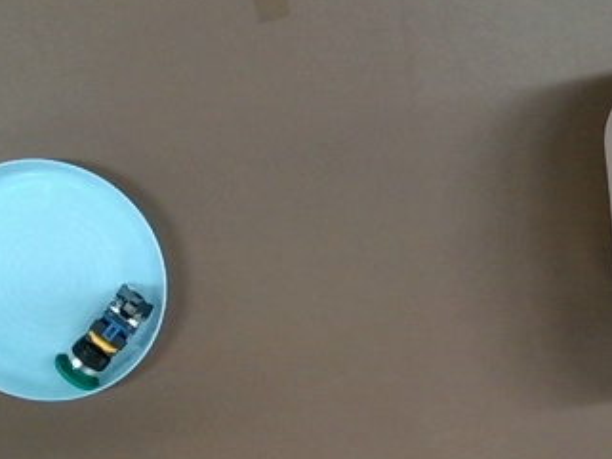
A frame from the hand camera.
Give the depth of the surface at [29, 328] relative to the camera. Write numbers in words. Twenty-two inches.
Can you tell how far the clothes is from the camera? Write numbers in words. Not visible.
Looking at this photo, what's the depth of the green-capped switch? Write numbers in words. Twenty-one inches.
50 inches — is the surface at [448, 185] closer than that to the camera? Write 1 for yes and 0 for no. 1
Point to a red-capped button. Red-capped button not found.
